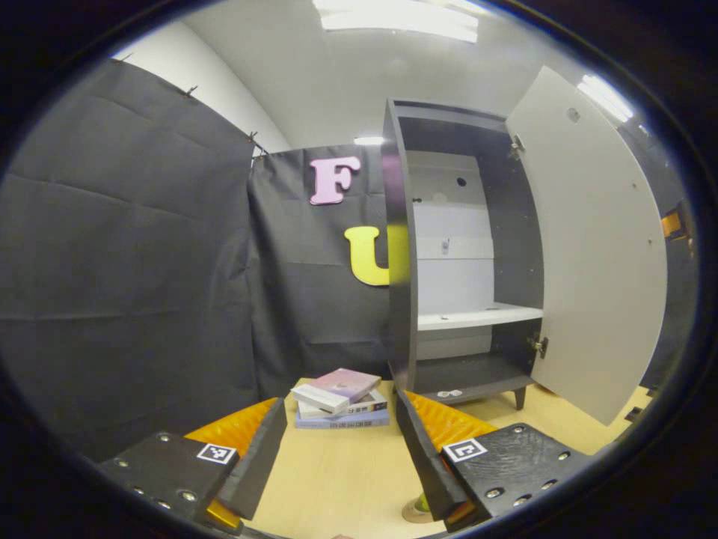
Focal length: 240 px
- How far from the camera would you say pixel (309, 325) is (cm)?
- ~103.4 centimetres
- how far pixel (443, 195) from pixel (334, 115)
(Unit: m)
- ~2.427 metres
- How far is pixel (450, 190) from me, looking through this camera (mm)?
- ~760 millimetres
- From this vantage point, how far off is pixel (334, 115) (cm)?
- ~229.6 centimetres
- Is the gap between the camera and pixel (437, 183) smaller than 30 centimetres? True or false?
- false
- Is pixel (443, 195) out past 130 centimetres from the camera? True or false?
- false
